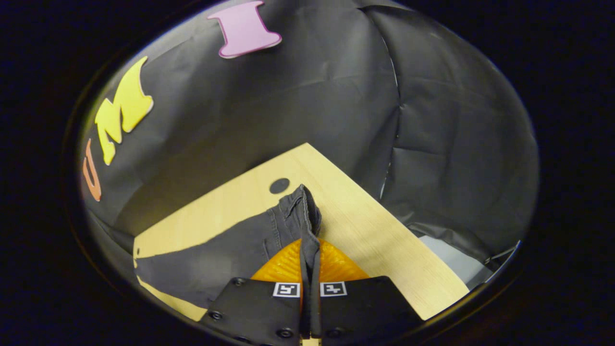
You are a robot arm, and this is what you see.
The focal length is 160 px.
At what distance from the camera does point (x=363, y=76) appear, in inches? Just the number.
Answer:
14.2
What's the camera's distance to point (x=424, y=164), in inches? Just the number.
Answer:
20.4
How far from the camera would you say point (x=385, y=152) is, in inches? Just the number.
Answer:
22.8
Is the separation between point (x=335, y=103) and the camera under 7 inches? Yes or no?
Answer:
No.
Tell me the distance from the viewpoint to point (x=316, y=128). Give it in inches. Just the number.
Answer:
18.1
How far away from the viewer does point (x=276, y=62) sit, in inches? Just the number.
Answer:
11.2
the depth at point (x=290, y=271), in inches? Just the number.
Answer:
3.3
